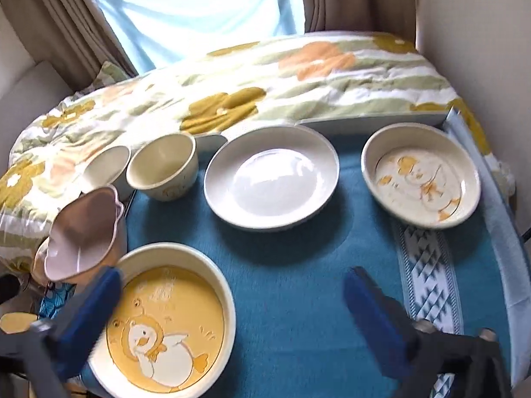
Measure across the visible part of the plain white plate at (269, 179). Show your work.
Real span ≈ 17.5 cm
Edge pixels: (204, 178), (338, 178)
Span in pixels = 338 − 204 = 134 px
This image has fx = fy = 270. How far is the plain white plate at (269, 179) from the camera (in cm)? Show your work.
Distance = focal length × real span ÷ span in pixels = 270 × 17.5 ÷ 134 = 35.3 cm
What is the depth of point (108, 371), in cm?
23.0
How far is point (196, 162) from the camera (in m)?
0.379
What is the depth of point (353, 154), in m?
0.348
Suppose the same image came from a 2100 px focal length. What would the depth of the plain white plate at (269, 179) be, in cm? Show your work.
Distance = focal length × real span ÷ span in pixels = 2100 × 17.5 ÷ 134 = 274.3 cm
